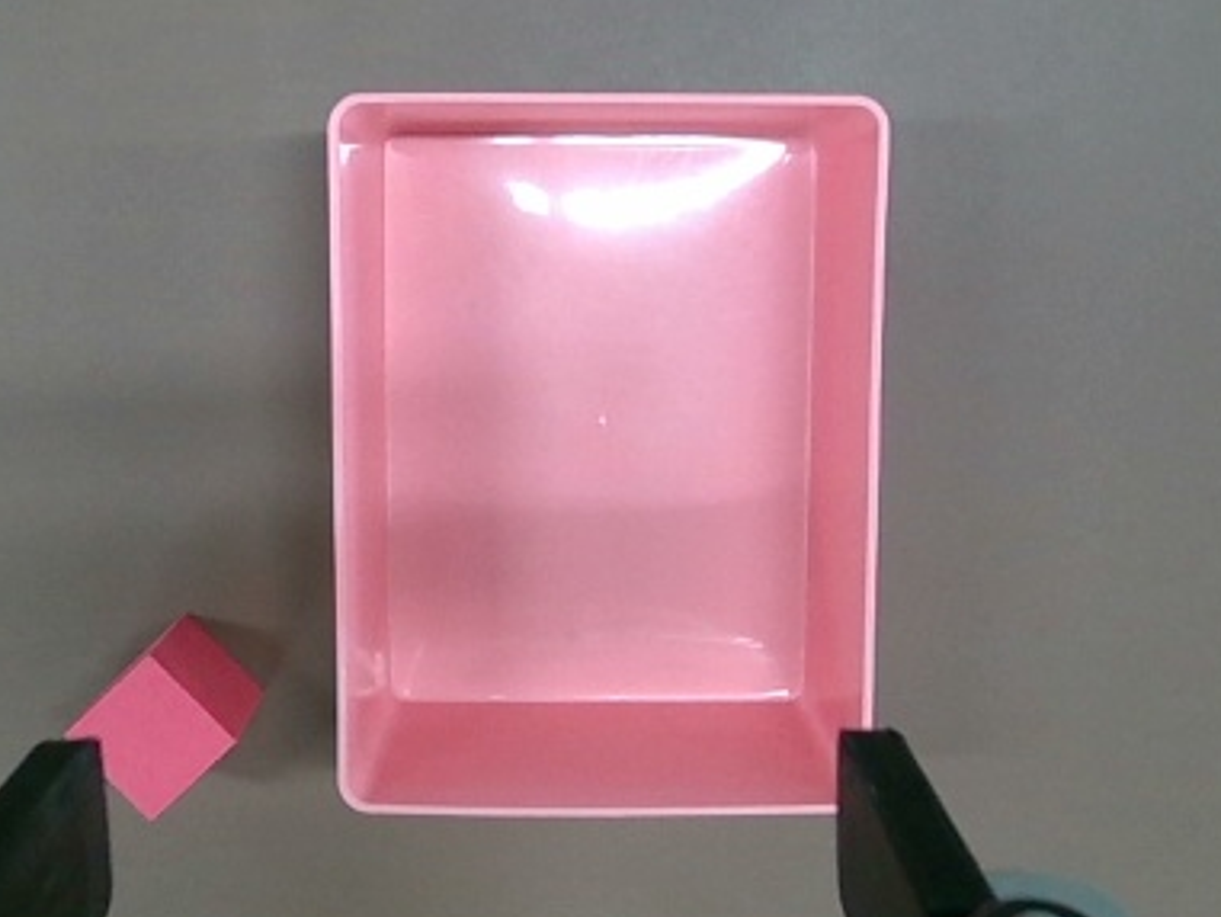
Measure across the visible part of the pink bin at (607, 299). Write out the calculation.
True span ≈ 24.5 cm
Edge pixels: (338, 455), (876, 455)
Span in pixels = 876 - 338 = 538 px
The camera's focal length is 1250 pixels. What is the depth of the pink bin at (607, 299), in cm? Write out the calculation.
Distance from the camera = focal length × true span / span in pixels = 1250 × 24.5 / 538 = 56.9 cm
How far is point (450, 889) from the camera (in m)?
0.661
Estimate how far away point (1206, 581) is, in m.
0.643
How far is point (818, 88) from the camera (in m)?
0.621
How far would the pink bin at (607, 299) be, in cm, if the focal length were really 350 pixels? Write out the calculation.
Distance from the camera = focal length × true span / span in pixels = 350 × 24.5 / 538 = 15.9 cm
